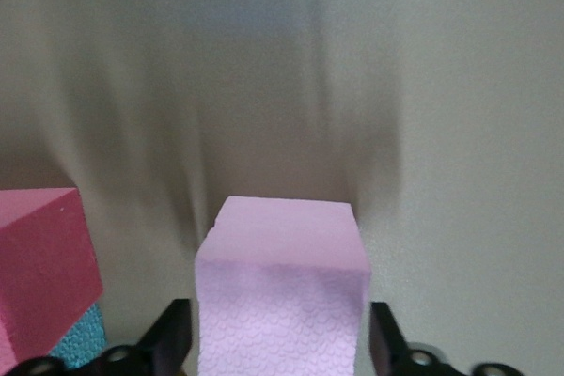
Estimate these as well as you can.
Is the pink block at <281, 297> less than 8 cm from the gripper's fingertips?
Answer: yes
